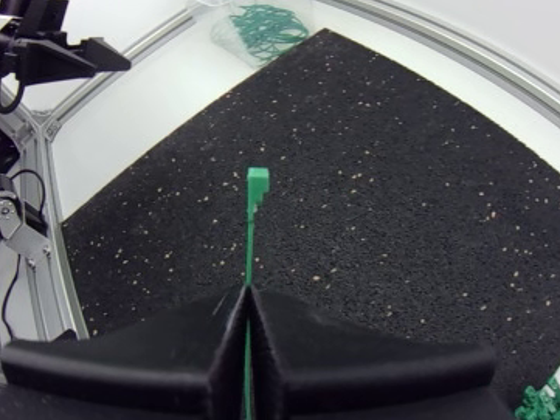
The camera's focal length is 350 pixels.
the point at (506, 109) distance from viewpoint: 40.7 centimeters
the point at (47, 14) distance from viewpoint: 29.5 centimeters
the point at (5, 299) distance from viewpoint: 49.9 centimeters
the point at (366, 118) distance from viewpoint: 45.0 centimeters
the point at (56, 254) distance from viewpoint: 46.4 centimeters
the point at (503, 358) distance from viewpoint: 26.7 centimeters
